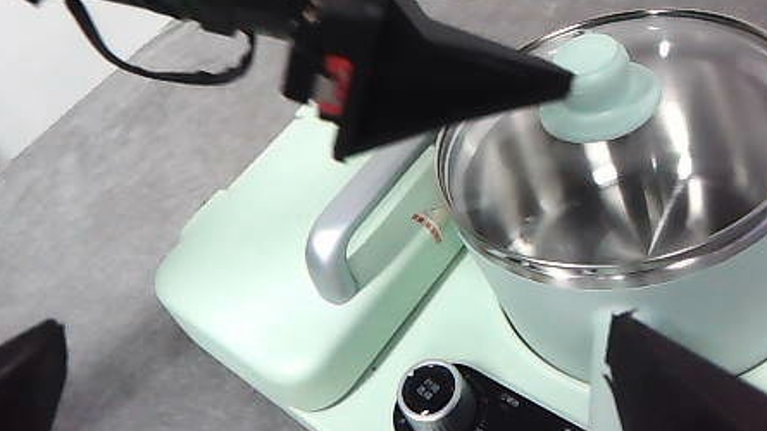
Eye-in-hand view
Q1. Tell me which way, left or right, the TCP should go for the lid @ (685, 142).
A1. Should be right.

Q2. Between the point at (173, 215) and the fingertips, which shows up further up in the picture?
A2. In the picture, the point at (173, 215) appears further up.

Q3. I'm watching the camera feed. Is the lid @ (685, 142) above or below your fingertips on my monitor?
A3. In the camera image, the lid @ (685, 142) is above the fingertips.

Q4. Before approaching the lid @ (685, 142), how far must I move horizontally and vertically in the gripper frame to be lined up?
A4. The sideways and vertical offset from the gripper's axis to the lid @ (685, 142) is 141 millimeters to the right and 37 millimeters down.

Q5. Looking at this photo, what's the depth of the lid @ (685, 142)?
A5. The camera is 317 millimeters from the lid @ (685, 142).

